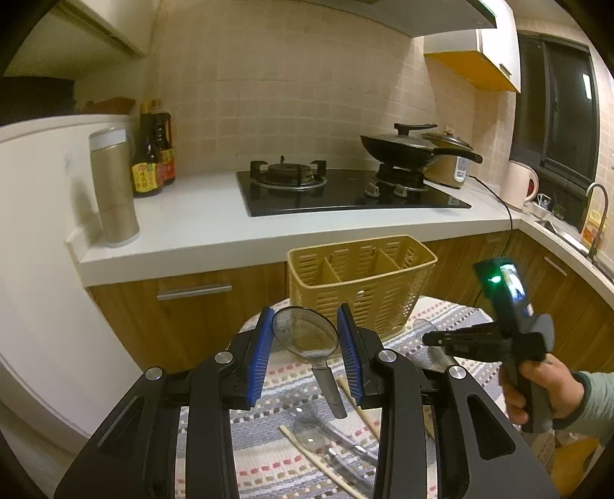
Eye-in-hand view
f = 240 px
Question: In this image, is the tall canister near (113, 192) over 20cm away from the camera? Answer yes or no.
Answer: Yes.

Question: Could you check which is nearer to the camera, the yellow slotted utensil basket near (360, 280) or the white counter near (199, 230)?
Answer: The yellow slotted utensil basket is closest.

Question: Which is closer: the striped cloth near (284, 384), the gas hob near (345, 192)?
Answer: The striped cloth is closest.

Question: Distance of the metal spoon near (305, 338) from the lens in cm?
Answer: It's 11.0cm away.

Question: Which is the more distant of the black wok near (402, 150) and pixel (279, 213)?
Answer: That would be the black wok near (402, 150).

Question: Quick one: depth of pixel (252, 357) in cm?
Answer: The depth is 8.0cm.

